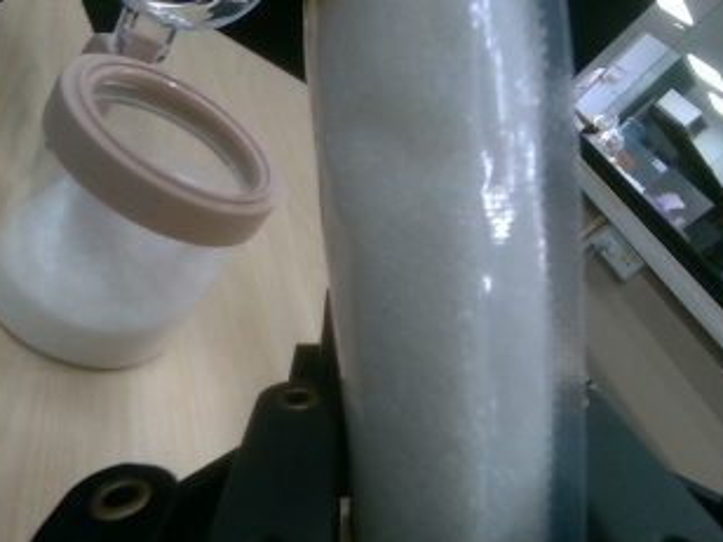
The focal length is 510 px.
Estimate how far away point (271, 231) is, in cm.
35.5
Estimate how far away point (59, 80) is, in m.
0.153
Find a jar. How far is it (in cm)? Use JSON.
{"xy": [156, 195], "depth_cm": 15.0}
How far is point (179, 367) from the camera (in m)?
0.230
